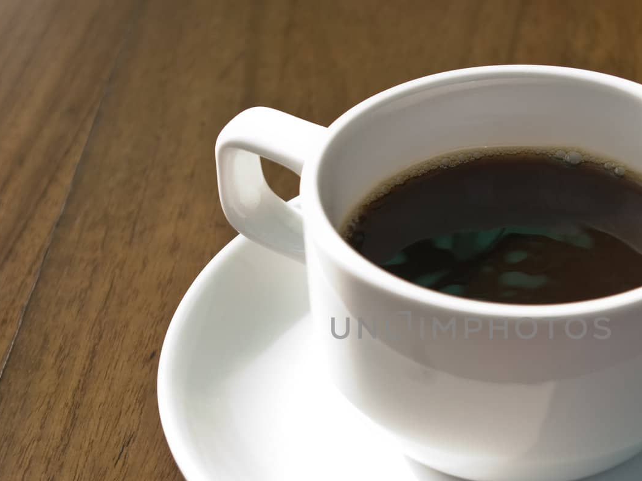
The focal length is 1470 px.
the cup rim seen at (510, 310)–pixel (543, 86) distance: 0.08 metres
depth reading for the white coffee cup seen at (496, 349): 0.26 metres
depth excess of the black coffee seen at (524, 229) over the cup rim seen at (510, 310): 0.07 metres
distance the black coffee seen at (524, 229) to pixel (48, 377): 0.12 metres
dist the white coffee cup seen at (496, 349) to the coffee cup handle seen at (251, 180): 0.08 metres
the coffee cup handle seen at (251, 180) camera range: 0.32 metres
